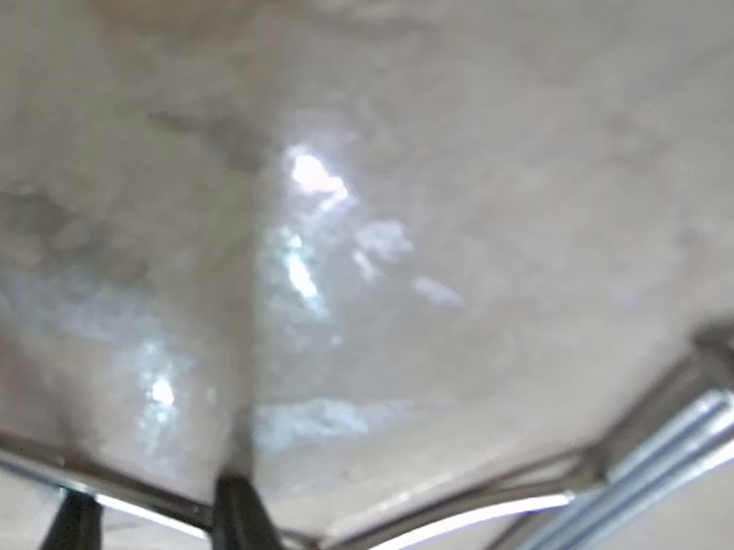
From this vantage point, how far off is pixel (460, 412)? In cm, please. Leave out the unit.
9.0

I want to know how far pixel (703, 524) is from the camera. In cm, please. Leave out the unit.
14.6

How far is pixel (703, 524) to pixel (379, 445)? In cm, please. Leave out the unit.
7.9

